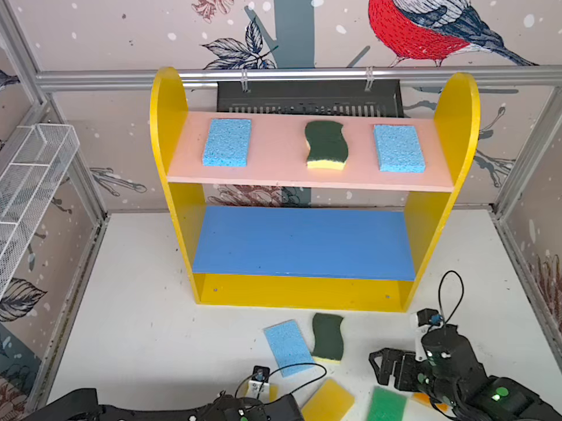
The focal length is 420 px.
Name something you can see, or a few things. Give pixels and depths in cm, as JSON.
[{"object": "yellow shelf unit", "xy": [327, 256], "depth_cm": 96.1}]
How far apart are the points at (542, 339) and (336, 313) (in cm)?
47.5
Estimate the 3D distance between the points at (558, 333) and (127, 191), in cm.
119.5
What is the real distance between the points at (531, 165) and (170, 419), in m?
1.101
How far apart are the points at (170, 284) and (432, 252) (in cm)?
63.4
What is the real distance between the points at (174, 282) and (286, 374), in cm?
37.7
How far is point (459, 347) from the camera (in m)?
0.615
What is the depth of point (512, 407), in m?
0.569
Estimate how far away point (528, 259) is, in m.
1.156
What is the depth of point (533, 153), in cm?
110.6
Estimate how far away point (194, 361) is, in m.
0.952
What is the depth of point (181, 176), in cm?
72.4
